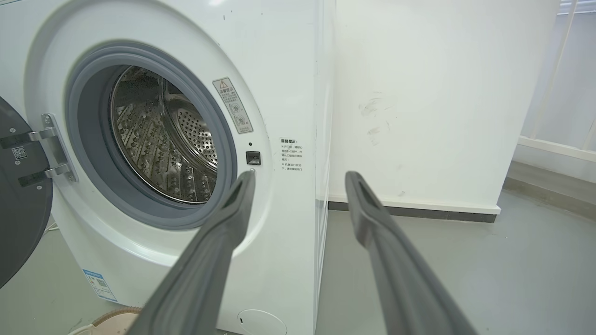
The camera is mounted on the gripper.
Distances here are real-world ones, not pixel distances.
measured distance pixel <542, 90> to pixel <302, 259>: 1464 mm.
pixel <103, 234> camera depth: 492 mm.
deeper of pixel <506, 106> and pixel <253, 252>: Pixel <506, 106>.
